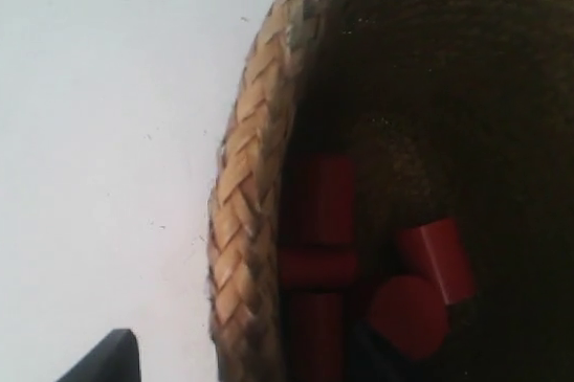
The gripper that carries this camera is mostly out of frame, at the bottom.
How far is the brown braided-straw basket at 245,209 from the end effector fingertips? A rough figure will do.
Approximately 38 mm.
